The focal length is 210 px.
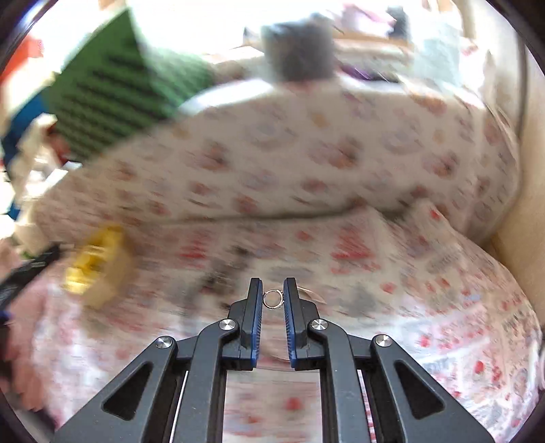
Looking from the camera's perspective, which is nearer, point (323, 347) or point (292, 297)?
point (323, 347)

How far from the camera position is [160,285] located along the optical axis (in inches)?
8.36

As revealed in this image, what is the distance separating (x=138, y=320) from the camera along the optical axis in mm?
183

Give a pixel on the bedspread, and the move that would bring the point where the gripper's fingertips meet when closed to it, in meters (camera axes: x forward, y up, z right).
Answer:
(408, 306), offset (0.012, -0.029, 0.115)

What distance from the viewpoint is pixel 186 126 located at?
178 mm

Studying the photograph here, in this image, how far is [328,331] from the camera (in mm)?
73

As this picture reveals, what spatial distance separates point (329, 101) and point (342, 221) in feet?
0.440

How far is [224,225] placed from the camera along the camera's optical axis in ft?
0.877

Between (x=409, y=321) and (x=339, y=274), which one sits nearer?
(x=409, y=321)

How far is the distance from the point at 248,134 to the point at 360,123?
107 mm

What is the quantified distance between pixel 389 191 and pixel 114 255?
33.7cm

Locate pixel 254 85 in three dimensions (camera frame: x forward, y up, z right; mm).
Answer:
(202, 170, -20)

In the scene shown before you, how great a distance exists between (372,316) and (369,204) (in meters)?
0.138

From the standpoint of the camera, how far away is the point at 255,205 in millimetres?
257

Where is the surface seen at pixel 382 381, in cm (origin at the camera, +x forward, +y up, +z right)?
(4.7, -4.9, 3.5)

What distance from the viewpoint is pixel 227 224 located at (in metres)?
0.268

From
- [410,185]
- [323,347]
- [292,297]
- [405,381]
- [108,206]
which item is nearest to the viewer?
[405,381]

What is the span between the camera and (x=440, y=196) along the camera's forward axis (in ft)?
0.679
